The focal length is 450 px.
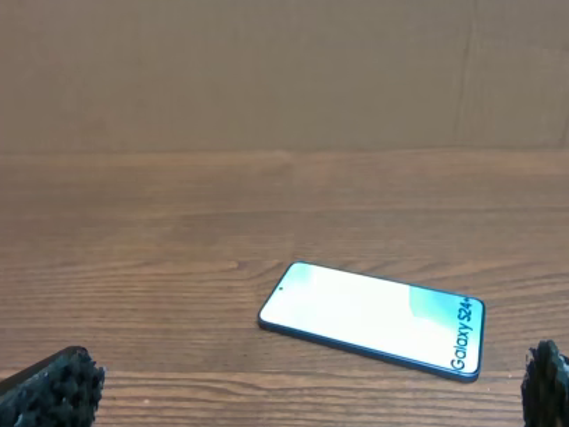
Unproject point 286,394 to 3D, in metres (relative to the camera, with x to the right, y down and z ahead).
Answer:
(0.002, 0.114, 0.286)

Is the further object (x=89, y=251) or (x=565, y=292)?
(x=89, y=251)

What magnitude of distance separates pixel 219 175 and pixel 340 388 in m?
0.342

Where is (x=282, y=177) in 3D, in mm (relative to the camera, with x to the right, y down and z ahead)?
(-1, -43, 549)

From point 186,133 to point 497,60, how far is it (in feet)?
1.364

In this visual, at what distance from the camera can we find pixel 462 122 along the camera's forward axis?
1.918ft

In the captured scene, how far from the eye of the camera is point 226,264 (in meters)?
0.408

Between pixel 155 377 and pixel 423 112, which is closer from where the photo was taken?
pixel 155 377

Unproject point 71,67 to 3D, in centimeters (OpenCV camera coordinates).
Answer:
(-27.3, -18.9, 60.4)

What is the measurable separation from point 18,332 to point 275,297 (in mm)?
193

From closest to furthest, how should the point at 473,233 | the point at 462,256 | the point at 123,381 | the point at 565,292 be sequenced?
1. the point at 123,381
2. the point at 565,292
3. the point at 462,256
4. the point at 473,233

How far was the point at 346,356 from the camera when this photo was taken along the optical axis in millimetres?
308

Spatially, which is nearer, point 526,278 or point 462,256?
point 526,278

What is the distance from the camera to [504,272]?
1.217 ft

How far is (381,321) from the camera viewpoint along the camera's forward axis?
32.1 centimetres

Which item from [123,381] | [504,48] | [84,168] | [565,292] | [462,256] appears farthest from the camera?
[84,168]

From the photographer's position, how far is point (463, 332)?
304 mm

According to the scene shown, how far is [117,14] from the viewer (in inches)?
22.26

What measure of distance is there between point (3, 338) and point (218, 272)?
163 mm

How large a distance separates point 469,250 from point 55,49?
55.4 centimetres

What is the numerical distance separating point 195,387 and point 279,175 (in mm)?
309

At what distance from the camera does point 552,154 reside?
56.3cm

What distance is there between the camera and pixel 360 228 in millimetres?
443
